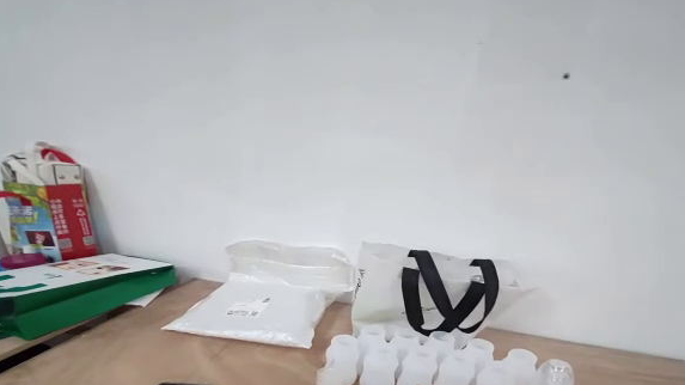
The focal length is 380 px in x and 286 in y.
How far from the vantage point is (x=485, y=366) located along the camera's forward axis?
455 millimetres

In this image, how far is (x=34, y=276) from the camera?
70.9 cm

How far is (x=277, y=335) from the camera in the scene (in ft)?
1.96

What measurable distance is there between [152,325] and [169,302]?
0.10 meters

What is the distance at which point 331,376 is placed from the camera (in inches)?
17.55

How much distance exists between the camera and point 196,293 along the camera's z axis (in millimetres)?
790

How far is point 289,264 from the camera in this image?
2.678ft

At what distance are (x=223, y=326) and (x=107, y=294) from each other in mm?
277

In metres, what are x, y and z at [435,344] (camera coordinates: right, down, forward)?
(0.138, 0.297, 0.508)

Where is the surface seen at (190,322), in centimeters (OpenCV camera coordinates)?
(-28.1, 31.5, 65.1)

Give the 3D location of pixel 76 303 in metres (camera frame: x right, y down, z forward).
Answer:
(-0.497, 0.273, 0.674)

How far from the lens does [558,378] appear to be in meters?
0.36

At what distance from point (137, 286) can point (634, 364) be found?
1013mm

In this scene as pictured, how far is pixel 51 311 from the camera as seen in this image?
2.077ft

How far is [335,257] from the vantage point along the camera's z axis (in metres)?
0.77
